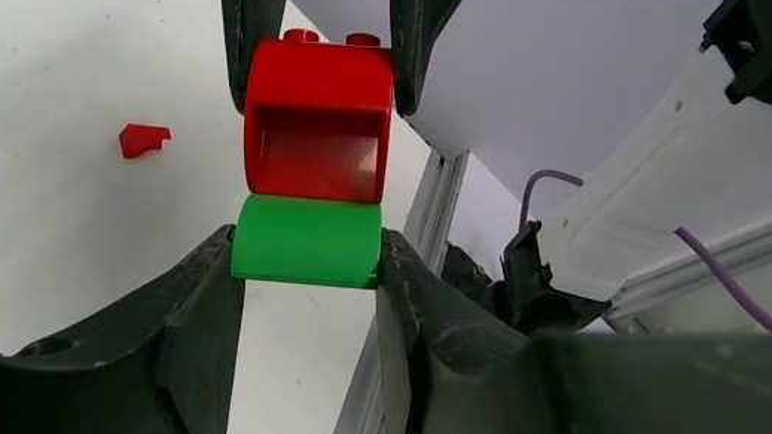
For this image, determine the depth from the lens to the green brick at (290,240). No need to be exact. ~5 inches
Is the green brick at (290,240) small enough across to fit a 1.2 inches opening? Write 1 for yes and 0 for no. 1
